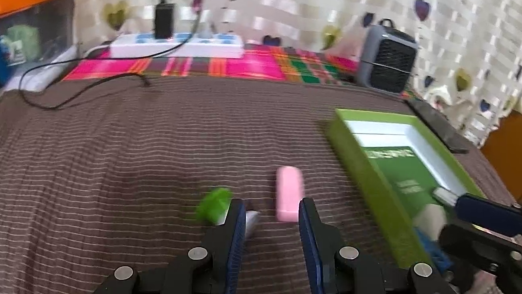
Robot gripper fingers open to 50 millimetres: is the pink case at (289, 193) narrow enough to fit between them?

Yes.

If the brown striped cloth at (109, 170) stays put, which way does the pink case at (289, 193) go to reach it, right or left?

left

